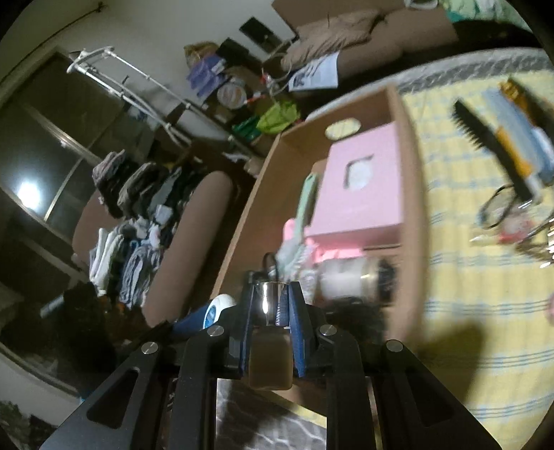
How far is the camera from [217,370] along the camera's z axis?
0.06 metres

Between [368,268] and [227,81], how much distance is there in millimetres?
1696

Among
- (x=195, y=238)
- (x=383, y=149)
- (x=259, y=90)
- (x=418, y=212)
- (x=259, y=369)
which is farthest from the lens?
(x=259, y=90)

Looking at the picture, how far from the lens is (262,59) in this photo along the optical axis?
57.76 inches

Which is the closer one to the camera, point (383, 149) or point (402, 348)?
point (402, 348)

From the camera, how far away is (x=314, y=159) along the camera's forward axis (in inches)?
15.94

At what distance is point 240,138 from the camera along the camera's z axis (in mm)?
1301

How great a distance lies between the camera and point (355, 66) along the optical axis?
713 mm

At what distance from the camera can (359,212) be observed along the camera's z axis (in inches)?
8.71

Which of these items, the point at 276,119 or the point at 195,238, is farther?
the point at 276,119

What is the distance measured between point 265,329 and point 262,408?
8.78 inches

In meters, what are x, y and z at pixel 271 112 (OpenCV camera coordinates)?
(-0.030, -0.683, 1.209)

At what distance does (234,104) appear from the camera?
1494 mm

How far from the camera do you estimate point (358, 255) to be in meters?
0.24

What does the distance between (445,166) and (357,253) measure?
16.4cm

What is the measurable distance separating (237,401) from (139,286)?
2.237 feet

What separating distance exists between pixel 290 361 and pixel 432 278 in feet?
0.54

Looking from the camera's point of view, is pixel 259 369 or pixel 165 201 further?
pixel 165 201

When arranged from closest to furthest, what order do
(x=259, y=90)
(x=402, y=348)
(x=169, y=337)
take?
(x=402, y=348) < (x=169, y=337) < (x=259, y=90)

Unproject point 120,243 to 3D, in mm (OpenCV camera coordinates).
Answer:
(-611, 69, 697)

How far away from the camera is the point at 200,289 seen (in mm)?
768

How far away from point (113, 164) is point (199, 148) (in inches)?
18.50

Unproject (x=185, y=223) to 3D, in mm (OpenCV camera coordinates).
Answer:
(-362, -6, 821)
